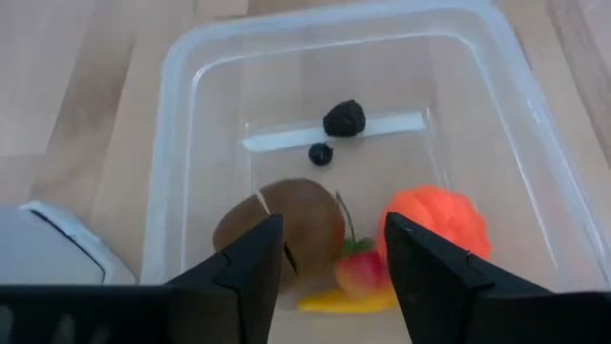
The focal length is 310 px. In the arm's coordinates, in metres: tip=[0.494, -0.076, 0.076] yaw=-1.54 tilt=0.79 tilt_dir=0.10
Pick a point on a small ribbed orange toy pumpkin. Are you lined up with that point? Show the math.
Small ribbed orange toy pumpkin: pixel (440, 209)
Going straight down, the gripper lands at: (336, 251)
Gap right in the image: about 0.049 m
Gap up in the image: about 0.017 m
Image right, in the arm's axes = (cos(yaw), sin(yaw)) = (cos(-1.54), sin(-1.54)) = (0.031, -1.000)
Image up, in the arm's axes = (-sin(yaw), cos(yaw)) = (1.000, 0.031)
Move = gap right * image right + gap up * image up = 0.049 * (0.031, -1.000) + 0.017 * (1.000, 0.031) = (0.019, -0.048) m
Goal = tip + move = (0.494, -0.076) + (0.019, -0.048) = (0.513, -0.124) m
Length of the move = sqrt(0.019^2 + (-0.048)^2) = 0.052 m
Lined up (within 0.02 m)? 0.052 >= 0.02, so no
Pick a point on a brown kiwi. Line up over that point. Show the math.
Brown kiwi: pixel (298, 199)
Going straight down, the gripper lands at: (336, 251)
Gap right in the image: about -0.016 m
Gap up in the image: about 0.023 m
Image right, in the arm's axes = (cos(yaw), sin(yaw)) = (cos(-1.54), sin(-1.54)) = (0.031, -1.000)
Image up, in the arm's axes = (-sin(yaw), cos(yaw)) = (1.000, 0.031)
Move = gap right * image right + gap up * image up = -0.016 * (0.031, -1.000) + 0.023 * (1.000, 0.031) = (0.023, 0.017) m
Goal = tip + move = (0.494, -0.076) + (0.023, 0.017) = (0.517, -0.059) m
Length of the move = sqrt(0.023^2 + 0.017^2) = 0.029 m
Lined up to begin with (within 0.02 m)? 0.029 >= 0.02, so no
